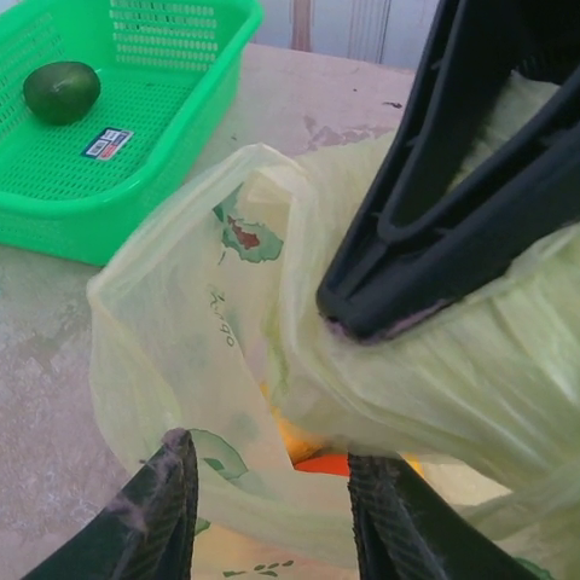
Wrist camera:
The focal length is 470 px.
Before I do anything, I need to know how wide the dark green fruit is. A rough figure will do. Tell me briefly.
Approximately 81 mm.

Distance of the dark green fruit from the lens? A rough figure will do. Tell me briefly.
486 mm.

